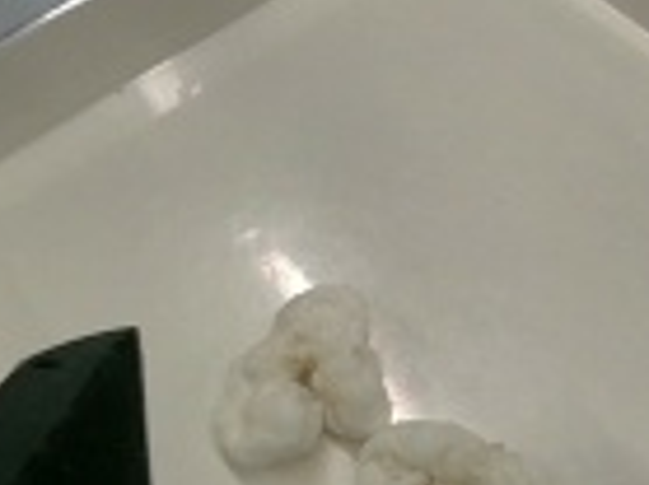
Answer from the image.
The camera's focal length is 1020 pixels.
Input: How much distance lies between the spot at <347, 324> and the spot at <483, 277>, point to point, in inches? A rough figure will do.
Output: About 1 in
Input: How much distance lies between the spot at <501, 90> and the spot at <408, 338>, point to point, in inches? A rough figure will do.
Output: About 2 in
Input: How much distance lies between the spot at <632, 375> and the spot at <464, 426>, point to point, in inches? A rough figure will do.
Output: About 1 in
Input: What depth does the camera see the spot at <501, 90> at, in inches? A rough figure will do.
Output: About 7 in
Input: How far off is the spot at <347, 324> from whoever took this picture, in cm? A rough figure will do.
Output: About 15 cm
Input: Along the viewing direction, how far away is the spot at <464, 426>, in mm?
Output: About 145 mm
